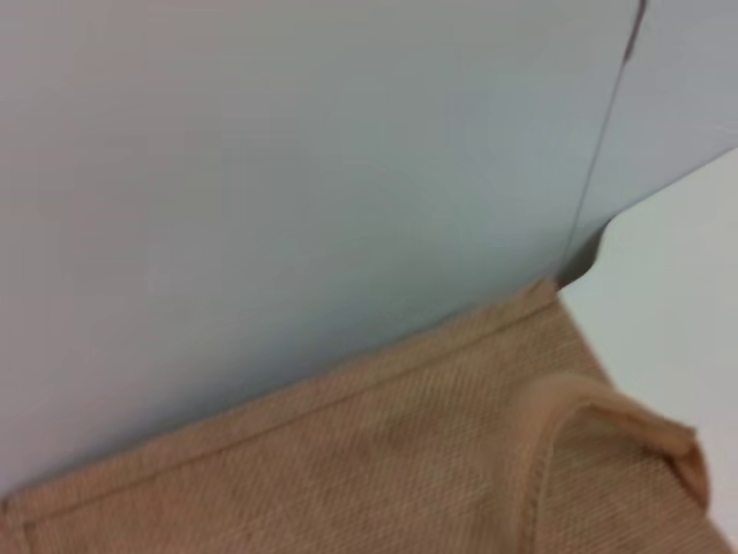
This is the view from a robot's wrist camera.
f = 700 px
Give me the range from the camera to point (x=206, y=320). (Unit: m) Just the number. 0.285
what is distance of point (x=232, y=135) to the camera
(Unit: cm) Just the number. 23.6
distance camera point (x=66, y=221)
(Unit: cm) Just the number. 22.0
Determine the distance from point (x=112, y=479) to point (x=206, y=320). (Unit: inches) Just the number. 3.1
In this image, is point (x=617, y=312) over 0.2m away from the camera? Yep
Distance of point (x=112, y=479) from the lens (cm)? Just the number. 29.3
